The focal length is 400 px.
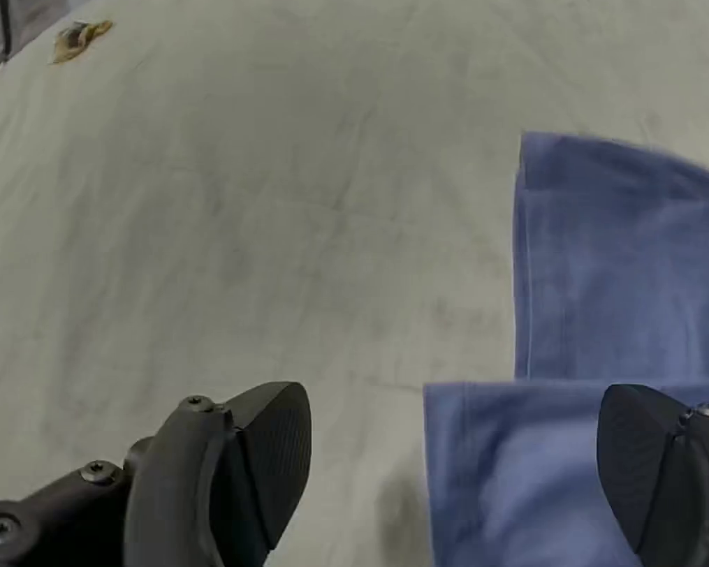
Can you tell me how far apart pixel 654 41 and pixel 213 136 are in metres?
0.451

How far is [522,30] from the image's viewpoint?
29.6 centimetres

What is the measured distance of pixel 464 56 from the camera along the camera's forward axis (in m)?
0.276

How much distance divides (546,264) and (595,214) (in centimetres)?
4.7

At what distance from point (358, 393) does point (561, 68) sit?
0.294m

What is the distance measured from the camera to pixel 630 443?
3.02 inches

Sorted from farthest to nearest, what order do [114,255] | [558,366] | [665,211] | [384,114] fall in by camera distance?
[384,114]
[114,255]
[665,211]
[558,366]

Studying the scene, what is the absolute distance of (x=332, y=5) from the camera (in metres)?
0.346

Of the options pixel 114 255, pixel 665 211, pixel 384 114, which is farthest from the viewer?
pixel 384 114

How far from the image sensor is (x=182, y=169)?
24.5cm

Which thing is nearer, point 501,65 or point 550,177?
point 550,177

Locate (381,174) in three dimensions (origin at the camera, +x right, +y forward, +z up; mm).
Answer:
(15, 222, 62)

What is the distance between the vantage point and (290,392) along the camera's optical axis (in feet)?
0.369

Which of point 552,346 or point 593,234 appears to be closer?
point 552,346

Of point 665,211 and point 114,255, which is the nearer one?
point 665,211

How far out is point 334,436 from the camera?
16.0cm

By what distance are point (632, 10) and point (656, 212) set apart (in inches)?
14.66

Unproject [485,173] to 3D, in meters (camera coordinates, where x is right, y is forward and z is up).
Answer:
(0.075, 0.214, 0.063)

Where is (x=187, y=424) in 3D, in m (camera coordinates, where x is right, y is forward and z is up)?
(-0.038, 0.084, -0.032)

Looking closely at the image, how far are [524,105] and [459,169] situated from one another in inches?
3.29

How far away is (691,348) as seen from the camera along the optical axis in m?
0.145

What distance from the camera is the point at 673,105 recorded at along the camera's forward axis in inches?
9.10

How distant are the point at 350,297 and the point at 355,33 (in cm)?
25.8
